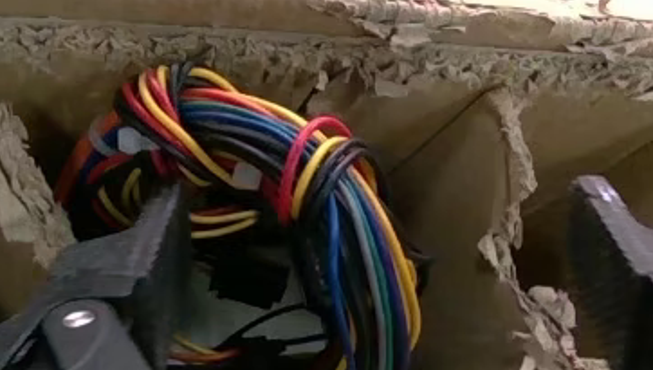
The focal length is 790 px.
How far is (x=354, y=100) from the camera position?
181mm

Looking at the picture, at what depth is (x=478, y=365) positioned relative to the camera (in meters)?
0.195

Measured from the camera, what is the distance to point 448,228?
0.205 m

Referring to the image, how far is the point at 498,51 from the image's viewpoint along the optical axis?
0.186m

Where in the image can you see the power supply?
(251, 249)

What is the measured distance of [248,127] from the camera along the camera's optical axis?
0.156 meters

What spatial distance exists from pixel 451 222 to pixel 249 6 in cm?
8.1

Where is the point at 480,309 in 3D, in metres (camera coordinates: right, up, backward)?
(0.038, -0.031, -0.196)

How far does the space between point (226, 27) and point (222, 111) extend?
1.7 cm

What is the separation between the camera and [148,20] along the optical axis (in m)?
0.152

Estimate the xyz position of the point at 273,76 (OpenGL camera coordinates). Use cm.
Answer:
(-1.2, 2.3, -17.1)

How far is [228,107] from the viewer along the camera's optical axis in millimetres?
156

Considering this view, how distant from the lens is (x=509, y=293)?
18.9 cm
